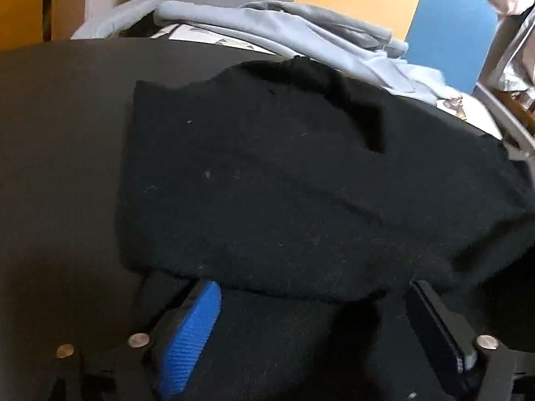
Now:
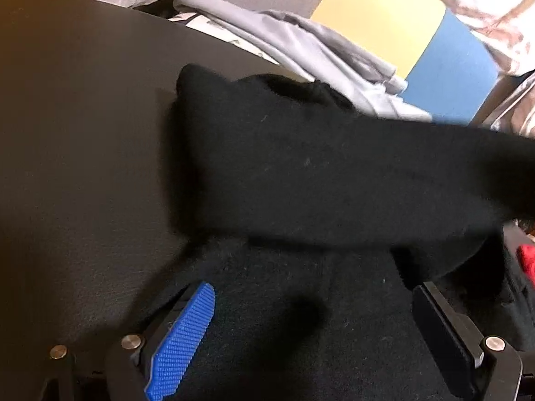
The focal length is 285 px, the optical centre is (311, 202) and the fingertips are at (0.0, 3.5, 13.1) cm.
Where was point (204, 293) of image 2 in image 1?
[211, 291]
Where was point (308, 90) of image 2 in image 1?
[286, 70]
